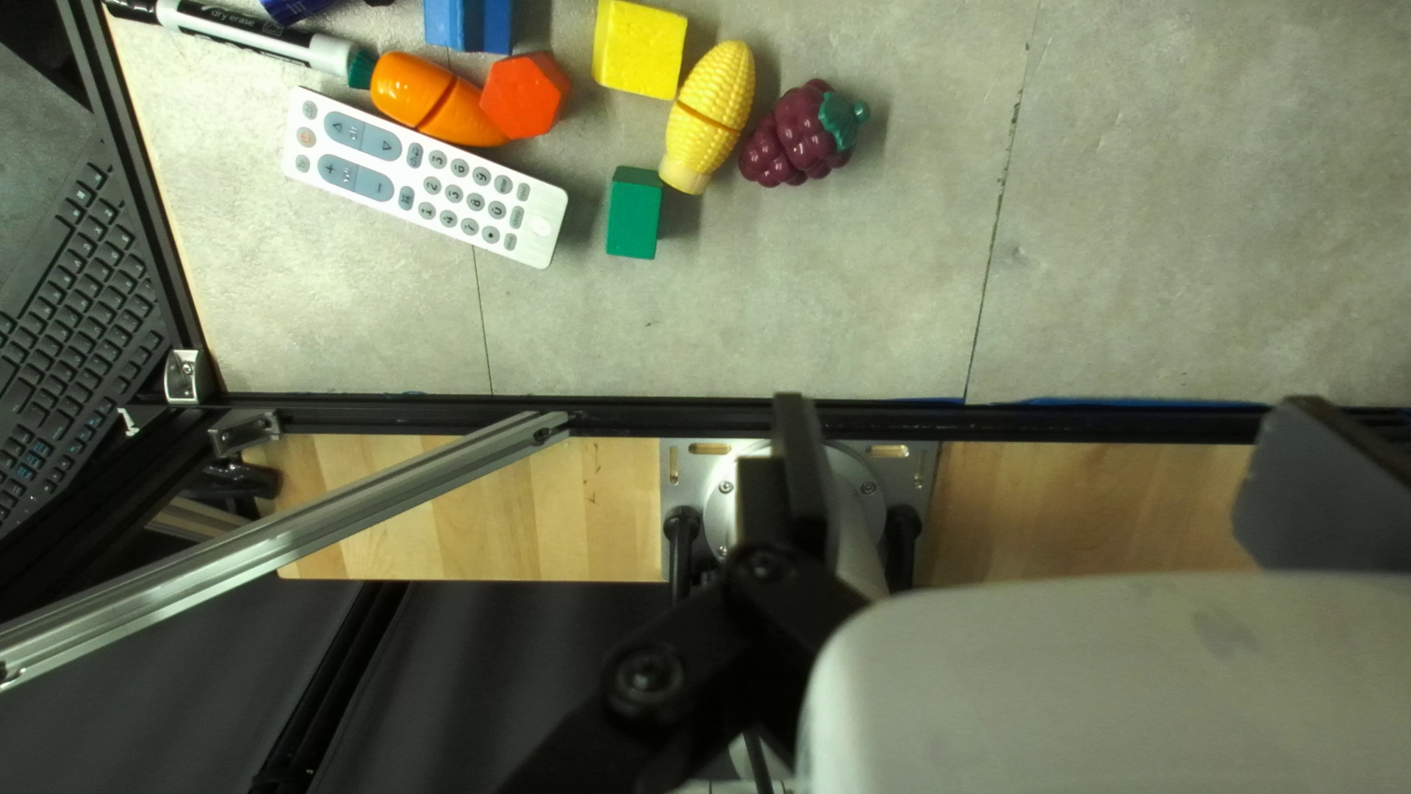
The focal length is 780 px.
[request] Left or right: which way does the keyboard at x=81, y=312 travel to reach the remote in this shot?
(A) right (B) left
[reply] (A) right
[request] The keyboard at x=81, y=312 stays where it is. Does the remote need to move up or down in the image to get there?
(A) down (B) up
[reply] (A) down
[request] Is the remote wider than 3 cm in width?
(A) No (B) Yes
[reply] (B) Yes
